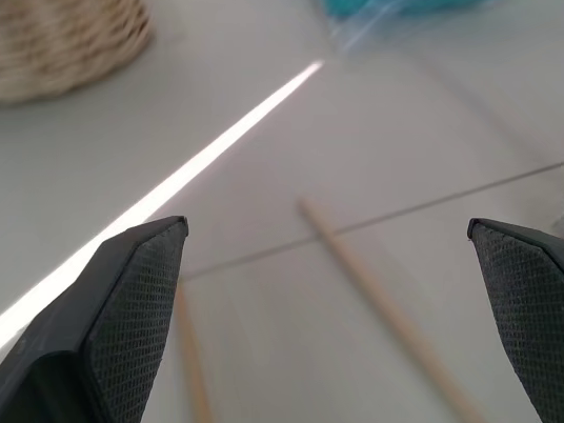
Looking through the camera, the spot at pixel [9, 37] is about 29 centimetres away.
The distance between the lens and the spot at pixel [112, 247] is 8 centimetres.
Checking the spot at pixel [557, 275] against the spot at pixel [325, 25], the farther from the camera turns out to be the spot at pixel [325, 25].
